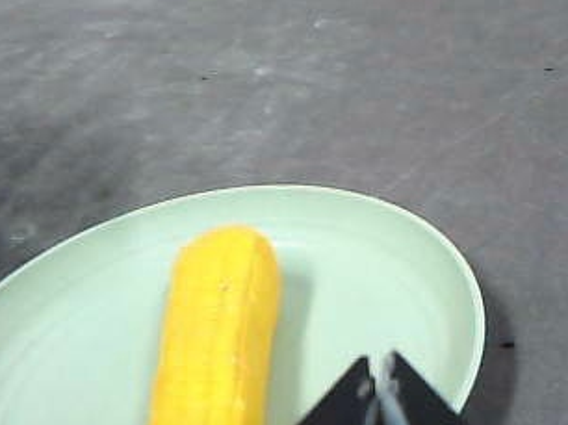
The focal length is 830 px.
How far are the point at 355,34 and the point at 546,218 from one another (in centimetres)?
27.0

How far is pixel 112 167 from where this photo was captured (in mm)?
486

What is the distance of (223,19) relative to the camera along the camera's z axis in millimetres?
666

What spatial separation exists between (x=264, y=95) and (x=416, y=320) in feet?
0.84

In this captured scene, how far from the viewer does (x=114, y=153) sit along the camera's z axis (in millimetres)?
501

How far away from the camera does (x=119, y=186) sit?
1.526 feet

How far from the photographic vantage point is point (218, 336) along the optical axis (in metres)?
0.28

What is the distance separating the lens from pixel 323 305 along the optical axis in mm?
339

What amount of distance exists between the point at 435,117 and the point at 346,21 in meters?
0.18

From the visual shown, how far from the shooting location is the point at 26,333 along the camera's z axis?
13.68 inches

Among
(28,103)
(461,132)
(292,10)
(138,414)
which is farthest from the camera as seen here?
(292,10)

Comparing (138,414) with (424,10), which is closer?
(138,414)

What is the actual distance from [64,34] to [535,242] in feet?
1.54

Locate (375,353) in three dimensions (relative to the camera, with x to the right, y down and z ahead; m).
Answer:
(0.034, 0.053, 0.309)

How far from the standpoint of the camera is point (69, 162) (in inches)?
19.75

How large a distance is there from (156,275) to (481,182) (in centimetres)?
16.0

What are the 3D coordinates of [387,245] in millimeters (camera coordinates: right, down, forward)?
(43, 14, 347)

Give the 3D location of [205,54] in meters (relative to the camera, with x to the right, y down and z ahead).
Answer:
(-0.056, -0.113, 0.608)

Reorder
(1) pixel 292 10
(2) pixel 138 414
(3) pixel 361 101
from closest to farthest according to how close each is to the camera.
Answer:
1. (2) pixel 138 414
2. (3) pixel 361 101
3. (1) pixel 292 10

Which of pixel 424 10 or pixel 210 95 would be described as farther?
pixel 424 10

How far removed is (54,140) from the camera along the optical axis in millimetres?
530

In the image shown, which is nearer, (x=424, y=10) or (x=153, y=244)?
(x=153, y=244)

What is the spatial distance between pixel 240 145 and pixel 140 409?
20.4 cm
